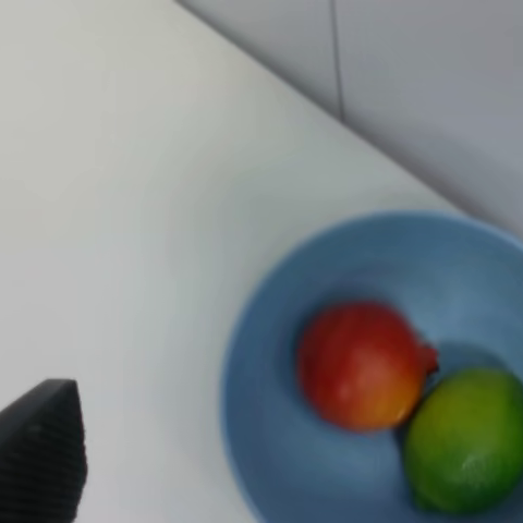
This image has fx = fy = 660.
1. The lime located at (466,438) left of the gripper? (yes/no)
No
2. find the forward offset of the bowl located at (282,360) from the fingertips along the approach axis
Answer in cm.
Estimated 26.2 cm.
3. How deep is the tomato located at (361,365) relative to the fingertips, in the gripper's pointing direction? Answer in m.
0.222 m in the pointing direction.
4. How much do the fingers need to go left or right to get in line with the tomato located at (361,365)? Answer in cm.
It comes to 3.5 cm right.
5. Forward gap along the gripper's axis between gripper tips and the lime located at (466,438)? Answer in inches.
The lime located at (466,438): 7.5 in.
